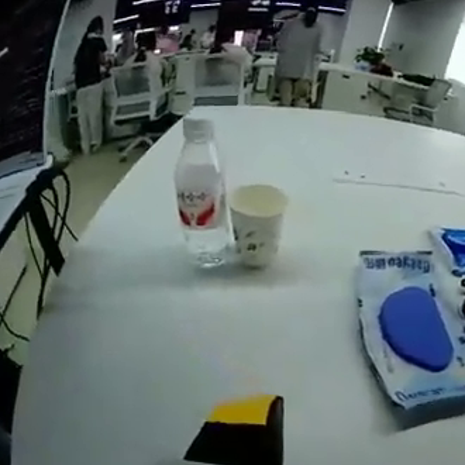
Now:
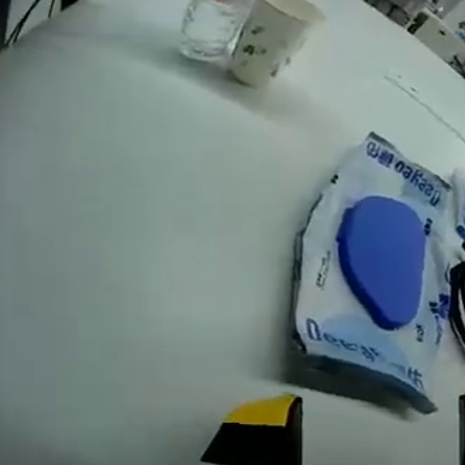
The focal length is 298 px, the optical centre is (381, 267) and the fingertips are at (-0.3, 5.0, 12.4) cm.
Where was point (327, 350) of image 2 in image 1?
[414, 401]
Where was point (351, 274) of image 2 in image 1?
[403, 353]
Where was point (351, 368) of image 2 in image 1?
[432, 404]
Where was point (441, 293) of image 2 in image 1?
[463, 327]
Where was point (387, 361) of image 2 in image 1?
[448, 389]
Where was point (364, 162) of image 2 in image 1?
[369, 277]
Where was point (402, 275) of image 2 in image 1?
[432, 333]
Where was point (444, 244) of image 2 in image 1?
[448, 291]
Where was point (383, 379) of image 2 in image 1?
[451, 400]
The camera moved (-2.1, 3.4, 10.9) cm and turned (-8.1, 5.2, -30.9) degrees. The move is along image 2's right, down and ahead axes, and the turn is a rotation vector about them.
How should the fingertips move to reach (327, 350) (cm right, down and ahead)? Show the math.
Same point in image 1: (414, 401)
Lens distortion: too large to triangulate
Estimated depth ~ 13.3 cm
Right of the camera = (x - centre x) * depth / focal length = (327 - 381) * 13.3 / 298 = -2.4 cm
Down from the camera = (y - centre y) * depth / focal length = (350 - 267) * 13.3 / 298 = 3.7 cm
From the fingertips = (right, down, depth) - fingertips = (-2.4, 3.7, 13.3) - (-0.3, 5.0, 12.4) = (-2.1, -1.3, 0.9) cm
Would the fingertips close on that exact spot? maybe
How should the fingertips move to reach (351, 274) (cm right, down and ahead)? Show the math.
Same point in image 1: (403, 353)
Lens distortion: too large to triangulate
Estimated depth ~ 18.5 cm
Right of the camera = (x - centre x) * depth / focal length = (351 - 381) * 18.5 / 298 = -1.9 cm
Down from the camera = (y - centre y) * depth / focal length = (274 - 267) * 18.5 / 298 = 0.4 cm
From the fingertips = (right, down, depth) - fingertips = (-1.9, 0.4, 18.5) - (-0.3, 5.0, 12.4) = (-1.6, -4.6, 6.1) cm
Would the fingertips close on that exact spot? no
